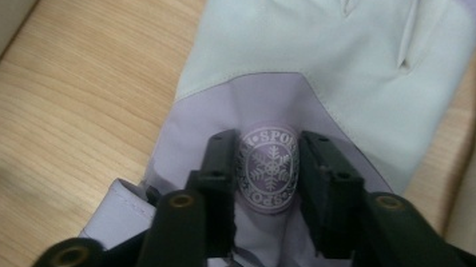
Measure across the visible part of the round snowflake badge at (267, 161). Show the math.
Real size ~ 3.1 cm
Endpoints: (267, 127), (267, 212)
Apparent size = 212 - 127 = 85 px
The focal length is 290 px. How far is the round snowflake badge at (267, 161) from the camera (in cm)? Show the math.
Distance = focal length * real size / apparent size = 290 * 3.1 / 85 = 10.6 cm
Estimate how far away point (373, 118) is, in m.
0.118
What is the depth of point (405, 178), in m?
0.131
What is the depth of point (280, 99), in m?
0.117
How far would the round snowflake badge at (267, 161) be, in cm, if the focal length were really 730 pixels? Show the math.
Distance = focal length * real size / apparent size = 730 * 3.1 / 85 = 26.6 cm
